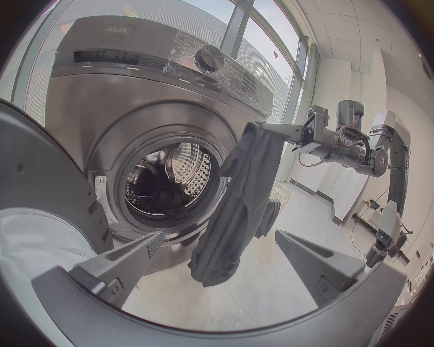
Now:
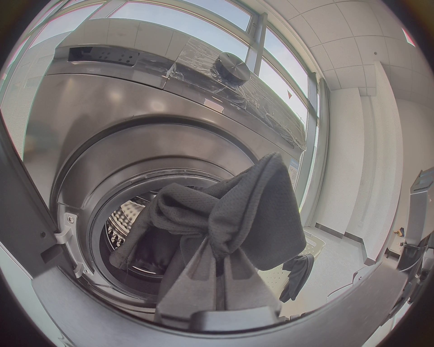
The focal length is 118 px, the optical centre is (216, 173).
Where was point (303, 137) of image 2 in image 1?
[271, 104]
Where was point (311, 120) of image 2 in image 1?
[296, 81]
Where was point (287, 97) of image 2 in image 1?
[272, 57]
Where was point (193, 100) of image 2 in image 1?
[183, 87]
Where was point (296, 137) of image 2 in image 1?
[262, 105]
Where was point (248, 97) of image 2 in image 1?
[221, 79]
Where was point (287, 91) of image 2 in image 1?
[274, 52]
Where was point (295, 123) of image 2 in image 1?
[263, 93]
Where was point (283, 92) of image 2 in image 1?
[269, 52]
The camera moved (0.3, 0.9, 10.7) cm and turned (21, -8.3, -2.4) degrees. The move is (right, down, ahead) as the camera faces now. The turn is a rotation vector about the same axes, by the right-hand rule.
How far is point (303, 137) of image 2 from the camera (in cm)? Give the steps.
Match in image 1: (271, 104)
Lens distortion: too large to triangulate
Depth by eye ≈ 29.6 cm
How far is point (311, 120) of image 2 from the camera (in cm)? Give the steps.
Match in image 1: (296, 81)
Lens distortion: too large to triangulate
Depth by eye ≈ 155.6 cm
